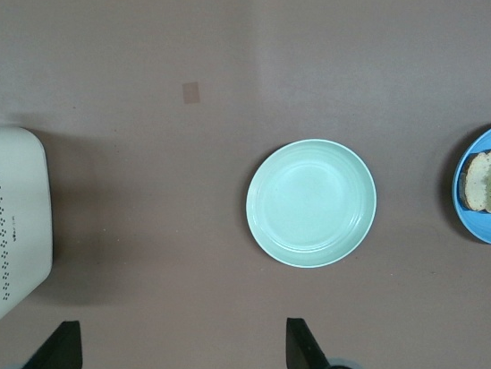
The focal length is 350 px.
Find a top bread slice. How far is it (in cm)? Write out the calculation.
Position in the image: (474, 178)
Edge pixels: (474, 155), (474, 210)
Apparent span = 210 - 155 = 55 px
Real span ~ 8.6 cm
Distance from the camera = focal length * real span / apparent span = 350 * 8.6 / 55 = 54.7 cm
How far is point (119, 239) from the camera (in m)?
0.554
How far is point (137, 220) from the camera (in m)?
0.549
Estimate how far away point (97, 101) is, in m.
0.517
